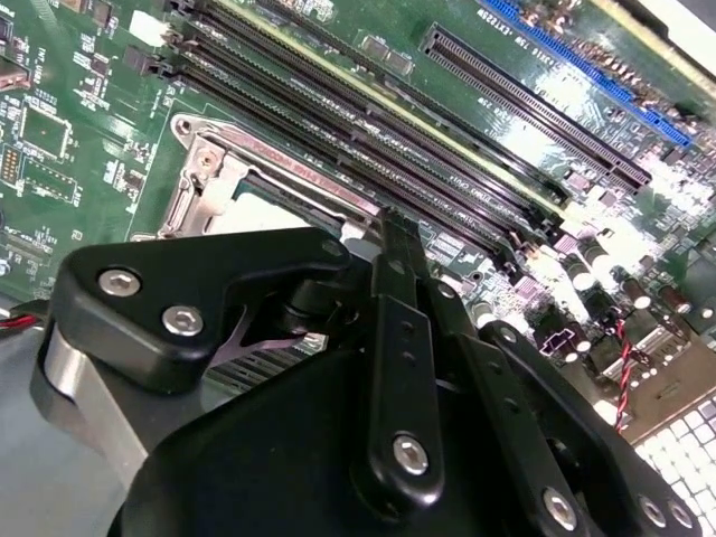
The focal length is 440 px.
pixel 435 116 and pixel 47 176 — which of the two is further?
pixel 47 176

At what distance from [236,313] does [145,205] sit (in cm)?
10.4

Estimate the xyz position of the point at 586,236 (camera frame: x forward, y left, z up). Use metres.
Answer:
(0.171, -0.089, 0.011)

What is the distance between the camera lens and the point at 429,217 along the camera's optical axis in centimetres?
16.9

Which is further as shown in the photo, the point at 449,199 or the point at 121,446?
the point at 449,199

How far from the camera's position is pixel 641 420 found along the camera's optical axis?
0.178 metres

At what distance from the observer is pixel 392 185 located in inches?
6.40

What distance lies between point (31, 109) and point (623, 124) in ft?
0.683

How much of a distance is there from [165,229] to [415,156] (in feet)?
0.331

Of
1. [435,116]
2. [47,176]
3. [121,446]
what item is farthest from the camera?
[47,176]

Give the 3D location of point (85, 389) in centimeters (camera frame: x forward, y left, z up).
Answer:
(7.3, 4.5, -2.1)

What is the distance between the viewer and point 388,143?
0.506 ft

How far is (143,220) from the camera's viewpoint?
17.9cm

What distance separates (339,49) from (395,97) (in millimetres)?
23

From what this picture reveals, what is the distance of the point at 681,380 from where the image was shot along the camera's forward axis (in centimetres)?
17.1

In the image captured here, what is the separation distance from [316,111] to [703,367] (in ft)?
0.566

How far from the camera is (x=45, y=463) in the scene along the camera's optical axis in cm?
16.6

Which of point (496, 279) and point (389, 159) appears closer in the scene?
point (389, 159)

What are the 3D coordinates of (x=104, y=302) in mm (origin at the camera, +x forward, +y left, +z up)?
(68, 39, -6)

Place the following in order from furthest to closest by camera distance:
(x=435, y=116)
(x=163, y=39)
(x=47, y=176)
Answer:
(x=47, y=176), (x=435, y=116), (x=163, y=39)

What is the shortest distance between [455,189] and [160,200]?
0.114 m

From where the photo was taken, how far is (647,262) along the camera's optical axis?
175 mm

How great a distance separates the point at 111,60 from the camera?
5.80 inches
